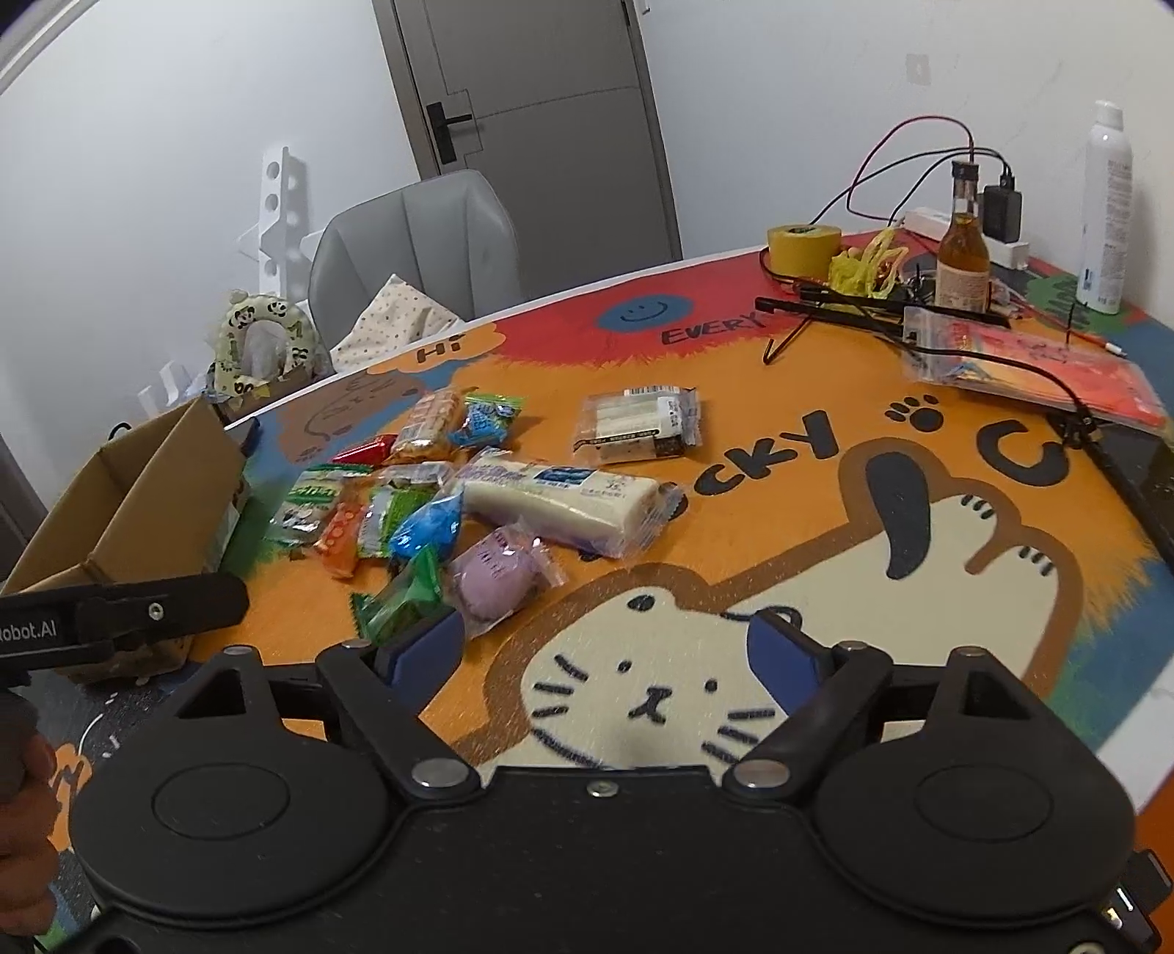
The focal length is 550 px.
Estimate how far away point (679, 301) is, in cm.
51.1
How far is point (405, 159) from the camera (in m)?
1.545
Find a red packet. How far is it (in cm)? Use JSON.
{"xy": [1043, 360], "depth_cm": 28.9}
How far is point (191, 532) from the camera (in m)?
0.290
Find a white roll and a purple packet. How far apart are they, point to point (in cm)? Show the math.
White roll: at (566, 500), depth ~ 26.7 cm
Purple packet: at (496, 577), depth ~ 24.0 cm
Difference across the image ~ 4.5 cm
Depth difference = 26.7 - 24.0 = 2.7 cm
Total distance = sqrt(difference across the image**2 + depth difference**2) = sqrt(4.5**2 + 2.7**2) = 5.2 cm
